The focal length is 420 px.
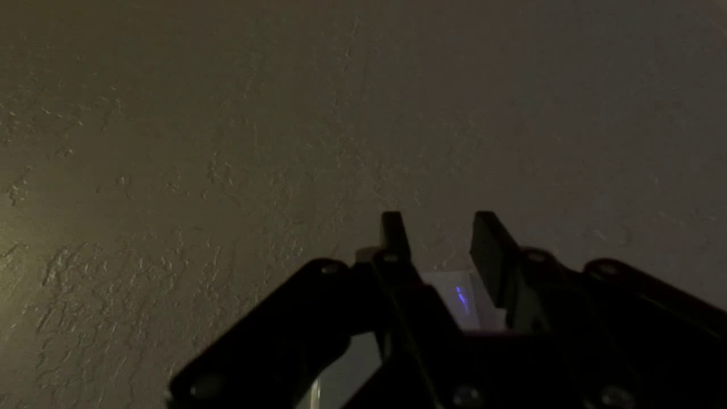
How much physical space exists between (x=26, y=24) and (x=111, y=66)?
6.93 inches

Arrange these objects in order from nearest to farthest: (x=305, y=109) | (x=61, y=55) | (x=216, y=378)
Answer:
(x=216, y=378) < (x=305, y=109) < (x=61, y=55)

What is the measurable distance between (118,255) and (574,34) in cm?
37.4

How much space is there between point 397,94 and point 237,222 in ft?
0.503

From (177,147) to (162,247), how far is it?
91 millimetres

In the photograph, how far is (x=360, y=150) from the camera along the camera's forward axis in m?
0.288

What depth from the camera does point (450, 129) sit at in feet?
0.950

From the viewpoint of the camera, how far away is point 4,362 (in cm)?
22.2

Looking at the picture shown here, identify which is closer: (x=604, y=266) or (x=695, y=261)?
(x=604, y=266)

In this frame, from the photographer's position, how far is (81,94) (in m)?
0.375

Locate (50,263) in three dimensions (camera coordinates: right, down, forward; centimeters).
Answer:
(-19.7, 3.6, 26.0)

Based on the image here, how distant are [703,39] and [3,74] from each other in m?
0.622

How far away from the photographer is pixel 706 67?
297 millimetres

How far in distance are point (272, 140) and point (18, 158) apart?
0.207 m

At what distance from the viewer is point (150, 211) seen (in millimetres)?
276

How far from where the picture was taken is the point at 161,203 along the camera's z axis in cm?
28.0

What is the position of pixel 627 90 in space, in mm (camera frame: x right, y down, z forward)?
(183, -81, 292)

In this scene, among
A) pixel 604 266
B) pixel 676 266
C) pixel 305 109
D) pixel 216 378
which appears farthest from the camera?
pixel 305 109

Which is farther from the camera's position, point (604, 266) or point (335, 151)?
point (335, 151)

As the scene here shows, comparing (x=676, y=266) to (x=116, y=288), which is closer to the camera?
(x=676, y=266)

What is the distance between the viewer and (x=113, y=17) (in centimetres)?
45.9

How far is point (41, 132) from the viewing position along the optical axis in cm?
34.7

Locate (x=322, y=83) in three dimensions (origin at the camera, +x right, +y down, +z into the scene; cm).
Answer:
(-3.6, -10.1, 34.1)
